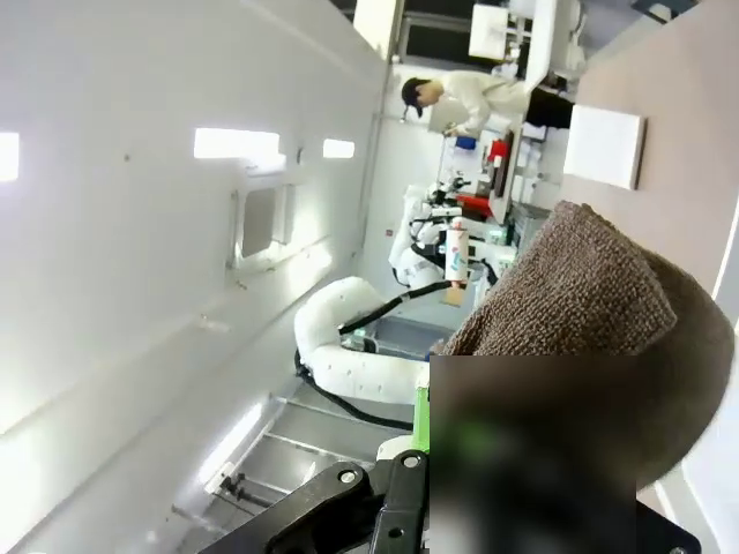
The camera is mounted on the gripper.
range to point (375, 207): 571.6 centimeters
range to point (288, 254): 371.9 centimeters
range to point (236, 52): 224.7 centimeters
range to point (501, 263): 221.0 centimeters
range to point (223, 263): 274.3 centimeters
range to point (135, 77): 157.6 centimeters
